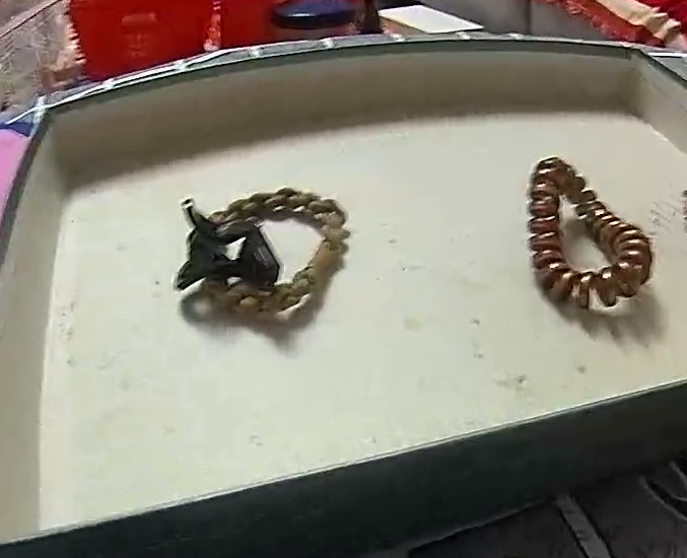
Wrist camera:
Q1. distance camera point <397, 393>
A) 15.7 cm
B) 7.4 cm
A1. A

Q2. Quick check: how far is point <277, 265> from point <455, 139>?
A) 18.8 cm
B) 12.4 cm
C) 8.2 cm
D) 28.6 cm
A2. B

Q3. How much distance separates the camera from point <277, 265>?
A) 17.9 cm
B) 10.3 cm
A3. A

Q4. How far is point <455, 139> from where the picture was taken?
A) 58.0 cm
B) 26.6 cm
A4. B

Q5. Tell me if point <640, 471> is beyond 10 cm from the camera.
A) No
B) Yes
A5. B

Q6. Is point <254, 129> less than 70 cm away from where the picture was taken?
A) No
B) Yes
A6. B

